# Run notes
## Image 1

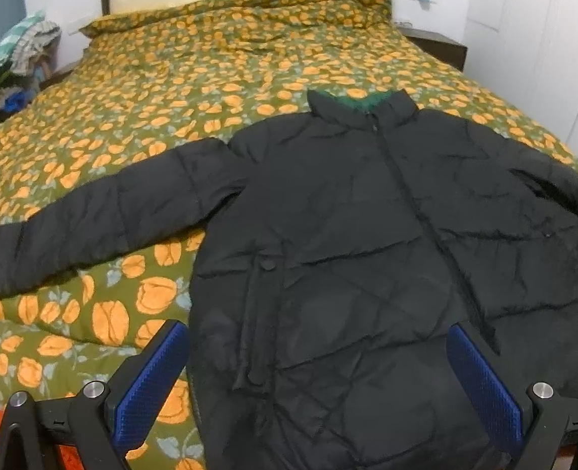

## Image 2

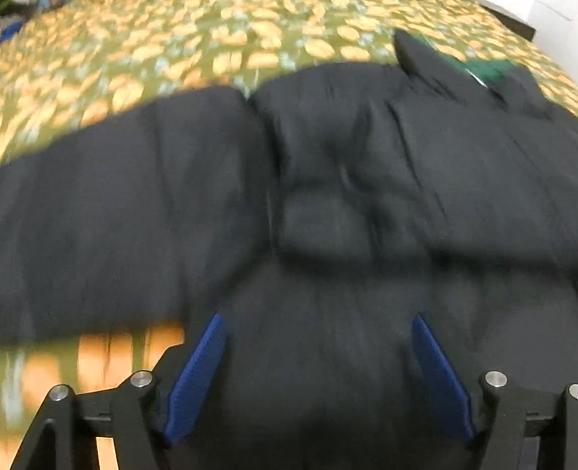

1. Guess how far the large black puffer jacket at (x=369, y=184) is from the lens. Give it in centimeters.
17.7 centimeters
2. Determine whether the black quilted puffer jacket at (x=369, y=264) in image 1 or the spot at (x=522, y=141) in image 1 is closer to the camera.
The black quilted puffer jacket at (x=369, y=264) in image 1
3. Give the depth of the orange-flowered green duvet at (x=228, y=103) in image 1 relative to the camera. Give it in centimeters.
63.6 centimeters
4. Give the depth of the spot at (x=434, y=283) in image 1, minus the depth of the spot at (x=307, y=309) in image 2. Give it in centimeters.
12.2 centimeters
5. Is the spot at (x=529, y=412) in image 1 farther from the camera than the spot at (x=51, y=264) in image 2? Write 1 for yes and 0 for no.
0
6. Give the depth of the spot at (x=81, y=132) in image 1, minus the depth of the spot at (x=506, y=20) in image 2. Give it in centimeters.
-34.8 centimeters
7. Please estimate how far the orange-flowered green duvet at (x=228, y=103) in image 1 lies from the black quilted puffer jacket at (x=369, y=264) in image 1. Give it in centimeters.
51.6 centimeters
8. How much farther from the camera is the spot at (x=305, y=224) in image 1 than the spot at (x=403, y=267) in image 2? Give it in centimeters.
19.8 centimeters
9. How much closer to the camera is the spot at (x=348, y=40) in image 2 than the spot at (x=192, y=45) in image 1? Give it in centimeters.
73.8 centimeters
